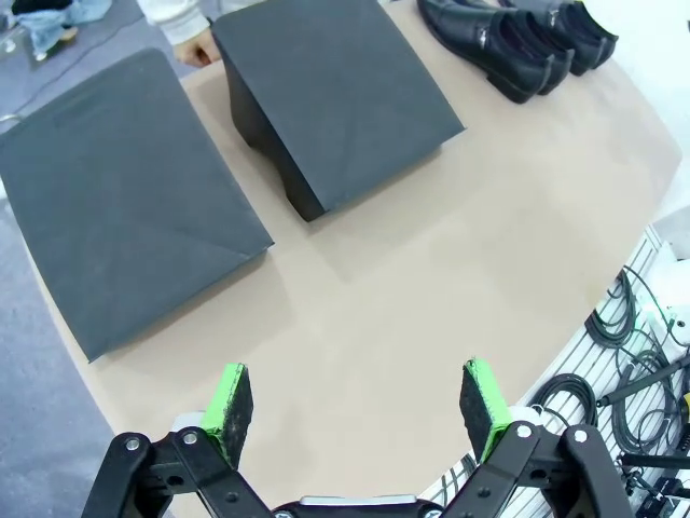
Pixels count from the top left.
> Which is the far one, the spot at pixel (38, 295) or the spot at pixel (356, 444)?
the spot at pixel (38, 295)
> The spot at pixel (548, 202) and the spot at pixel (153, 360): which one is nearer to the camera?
the spot at pixel (153, 360)
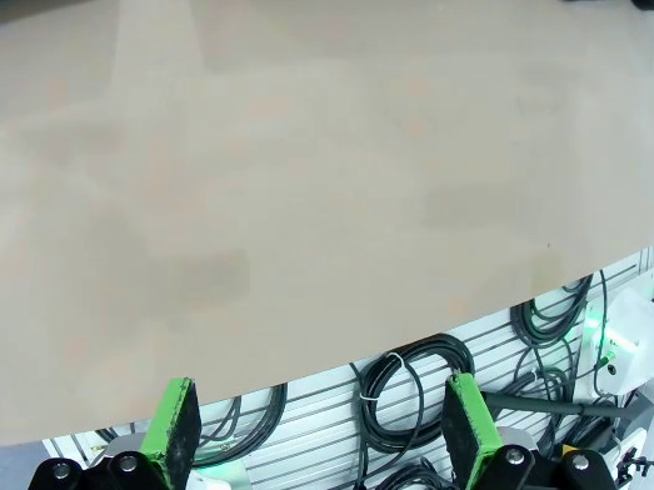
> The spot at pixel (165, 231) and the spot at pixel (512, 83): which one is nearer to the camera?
the spot at pixel (165, 231)
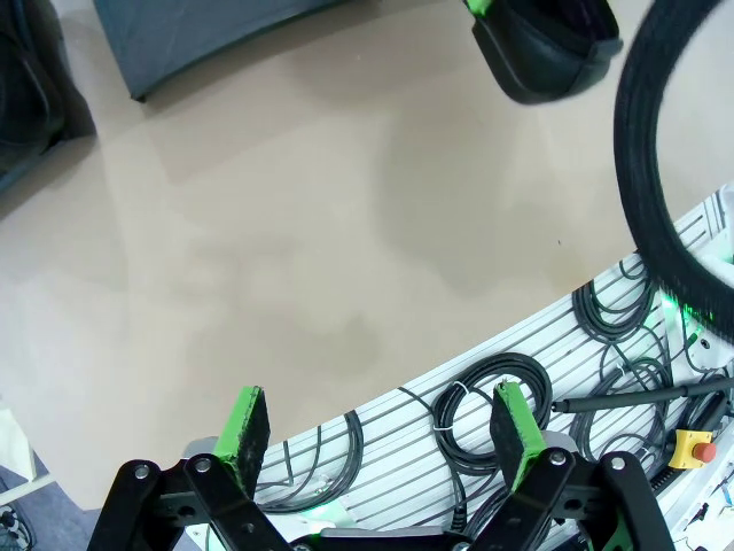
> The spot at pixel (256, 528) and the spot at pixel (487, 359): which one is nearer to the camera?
the spot at pixel (256, 528)
